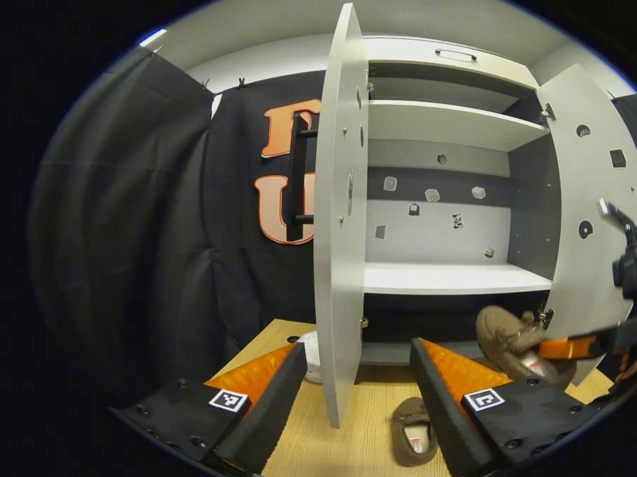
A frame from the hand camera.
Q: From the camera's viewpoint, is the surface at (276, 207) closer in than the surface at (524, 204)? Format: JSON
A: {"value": false}
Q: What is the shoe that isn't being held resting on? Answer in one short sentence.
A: It is resting on the light wooden surface.
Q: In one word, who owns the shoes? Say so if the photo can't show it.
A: Unknown
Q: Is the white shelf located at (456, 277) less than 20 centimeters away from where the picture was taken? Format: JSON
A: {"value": false}
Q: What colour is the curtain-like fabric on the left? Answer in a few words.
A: Black or very dark
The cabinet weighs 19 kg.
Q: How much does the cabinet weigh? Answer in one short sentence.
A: The cabinet weighs 19 kg.
